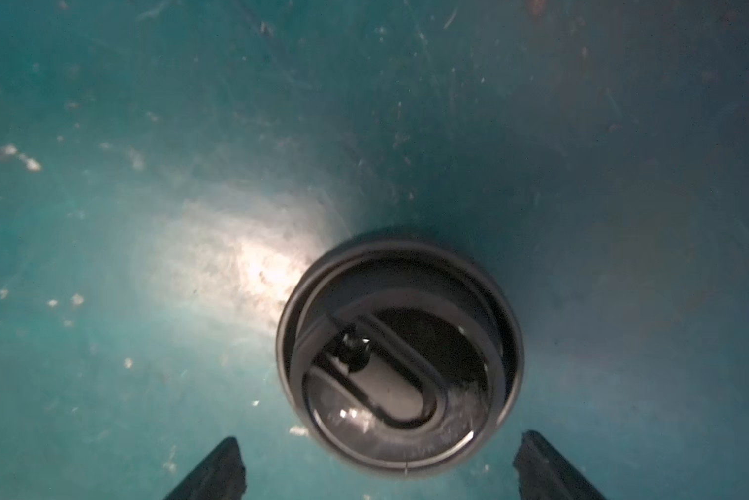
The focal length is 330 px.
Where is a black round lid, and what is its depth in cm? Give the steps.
Pixel: (399, 342)
Edge pixels: (346, 460), (450, 252)
Size in pixels = √((450 - 346)² + (460 - 252)²) = 233 px
Actual size ≈ 7.9 cm
Depth = focal length · actual size / size in pixels = 330 · 7.9 / 233 = 11.2 cm
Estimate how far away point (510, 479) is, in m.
0.142
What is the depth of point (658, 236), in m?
0.108
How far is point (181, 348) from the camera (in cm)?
13.5
